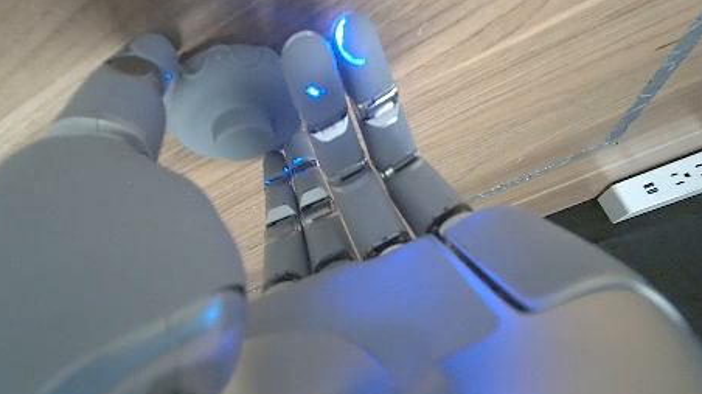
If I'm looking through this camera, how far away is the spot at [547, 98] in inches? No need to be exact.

10

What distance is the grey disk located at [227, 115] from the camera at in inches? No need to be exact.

5

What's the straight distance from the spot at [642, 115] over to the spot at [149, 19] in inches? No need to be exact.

16

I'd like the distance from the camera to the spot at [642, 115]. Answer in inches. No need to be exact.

13

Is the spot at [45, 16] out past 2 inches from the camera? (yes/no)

yes

